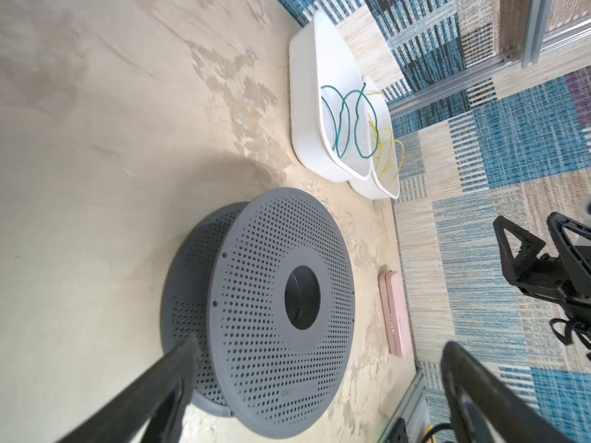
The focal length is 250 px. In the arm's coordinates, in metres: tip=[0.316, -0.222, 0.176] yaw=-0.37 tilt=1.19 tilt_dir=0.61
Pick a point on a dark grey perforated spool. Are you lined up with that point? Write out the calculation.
Dark grey perforated spool: pixel (278, 363)
Going straight down, the gripper lands at: (137, 346)
Error right in the image ≈ 0.077 m
Error up in the image ≈ -0.013 m
Image right, in the arm's axes = (cos(yaw), sin(yaw)) = (cos(-0.37), sin(-0.37)) = (0.932, -0.362)
Image up, in the arm's axes = (-sin(yaw), cos(yaw)) = (0.362, 0.932)
Move = error right · image right + error up · image up = 0.077 · (0.932, -0.362) + (-0.013) · (0.362, 0.932) = (0.067, -0.040) m
Target = tip + move = (0.316, -0.222) + (0.067, -0.040) = (0.383, -0.262) m
Distance to move = √(0.067² + (-0.040)²) = 0.078 m
Lined up (within 0.02 m)? 0.078 ≥ 0.02, so no
